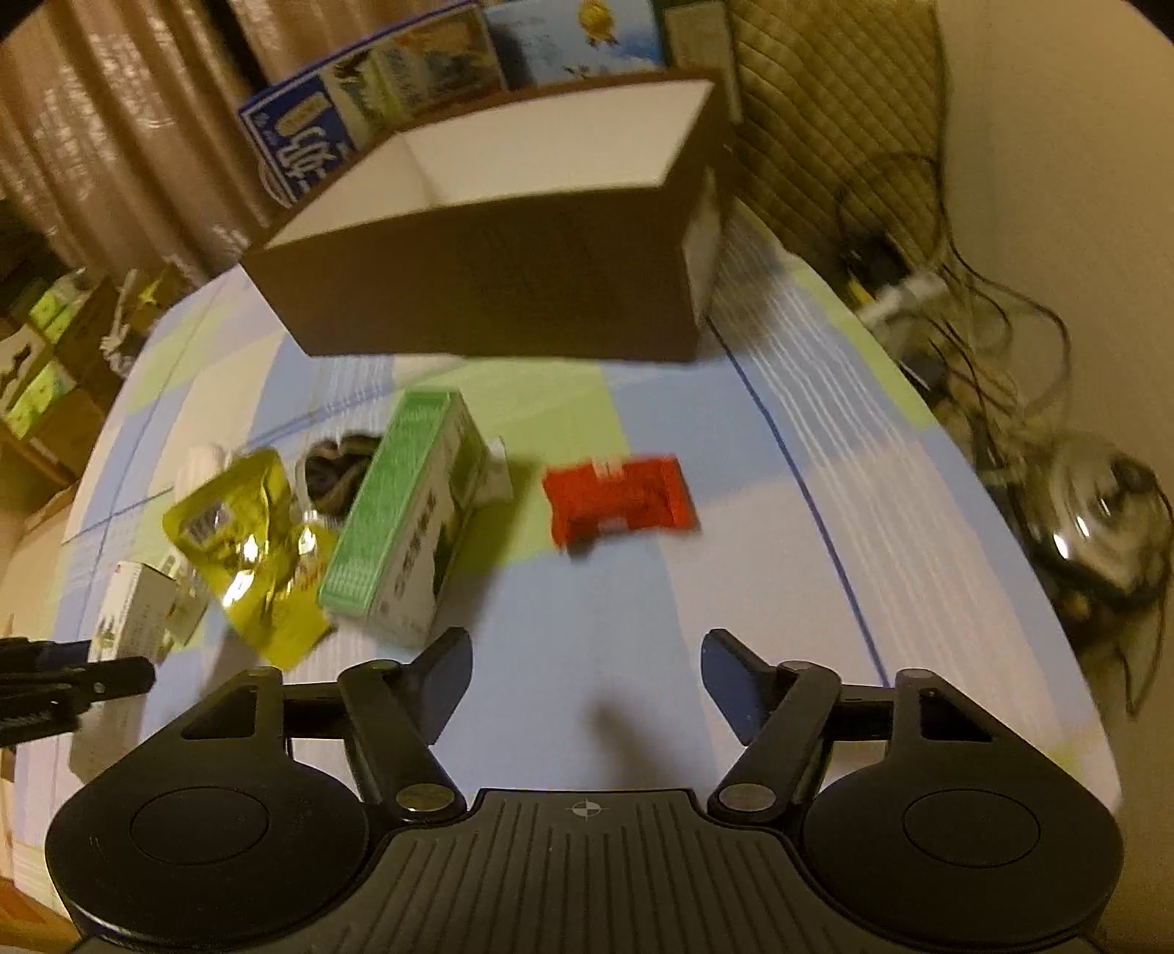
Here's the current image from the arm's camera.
[request] Sorting detections by x descending, would the quilted cushion at <841, 81> come after or before an object sitting exactly at the image centre? Return JSON.
[reply] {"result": "before"}
[request] If you counted objects on each side of the photo's vertical midline, which side's count, left or right, would include the yellow pouch at <263, 561>? Return JSON.
[reply] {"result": "left"}
[request] Would turning the camera to the right make the quilted cushion at <841, 81> drift toward the edge of the frame? Return JSON.
[reply] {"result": "no"}
